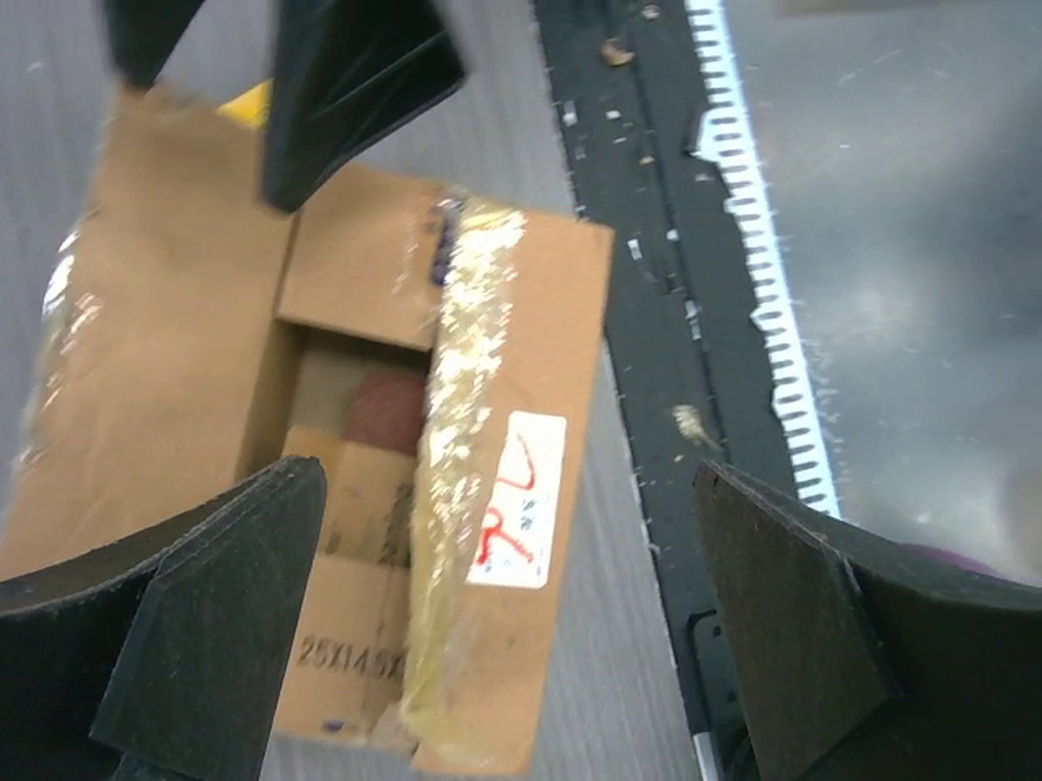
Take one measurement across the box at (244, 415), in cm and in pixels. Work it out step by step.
Real span: about 21.8 cm
Edge pixels: (41, 362), (574, 503)
Span in pixels = sqrt((574 - 41)^2 + (503 - 362)^2) = 551 px
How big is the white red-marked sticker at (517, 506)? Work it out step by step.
Real span: about 7.6 cm
Edge pixels: (506, 586), (531, 414)
Span in pixels = sqrt((531 - 506)^2 + (586 - 414)^2) = 174 px
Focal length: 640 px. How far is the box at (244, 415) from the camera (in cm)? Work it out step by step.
Depth = focal length * real span / span in pixels = 640 * 21.8 / 551 = 25.3 cm
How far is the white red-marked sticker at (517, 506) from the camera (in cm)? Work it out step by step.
Depth = focal length * real span / span in pixels = 640 * 7.6 / 174 = 28.0 cm
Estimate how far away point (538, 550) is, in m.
0.28
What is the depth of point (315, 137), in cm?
19.6
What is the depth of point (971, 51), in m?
0.45
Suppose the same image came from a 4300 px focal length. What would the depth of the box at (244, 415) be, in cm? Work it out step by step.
Depth = focal length * real span / span in pixels = 4300 * 21.8 / 551 = 170.1 cm
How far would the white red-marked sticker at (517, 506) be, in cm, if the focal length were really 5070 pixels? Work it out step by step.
Depth = focal length * real span / span in pixels = 5070 * 7.6 / 174 = 221.4 cm
